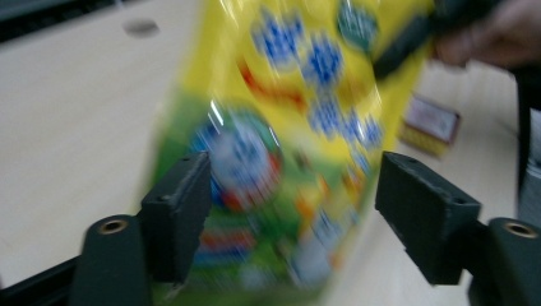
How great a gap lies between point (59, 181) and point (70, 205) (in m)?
0.031

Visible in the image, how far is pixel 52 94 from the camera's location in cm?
31.2

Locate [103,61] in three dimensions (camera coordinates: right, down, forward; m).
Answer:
(-0.219, -0.120, 0.361)

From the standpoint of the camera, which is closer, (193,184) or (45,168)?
(193,184)

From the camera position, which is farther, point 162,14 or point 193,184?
point 162,14

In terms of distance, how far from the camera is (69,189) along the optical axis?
0.235 meters

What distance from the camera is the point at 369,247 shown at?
0.219 m

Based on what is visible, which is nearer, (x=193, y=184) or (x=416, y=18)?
(x=193, y=184)

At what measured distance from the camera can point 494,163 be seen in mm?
286

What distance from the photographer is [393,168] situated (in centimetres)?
8.9

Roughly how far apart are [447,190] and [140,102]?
31.6 centimetres

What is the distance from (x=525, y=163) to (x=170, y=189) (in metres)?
0.390

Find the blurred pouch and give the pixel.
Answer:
(286, 126)

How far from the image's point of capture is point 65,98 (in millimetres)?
309

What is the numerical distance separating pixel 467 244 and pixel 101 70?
403 mm

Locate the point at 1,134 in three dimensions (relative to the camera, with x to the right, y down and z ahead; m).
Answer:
(-0.263, -0.018, 0.270)

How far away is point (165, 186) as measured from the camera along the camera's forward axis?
71 millimetres

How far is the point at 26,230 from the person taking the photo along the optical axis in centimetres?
21.1
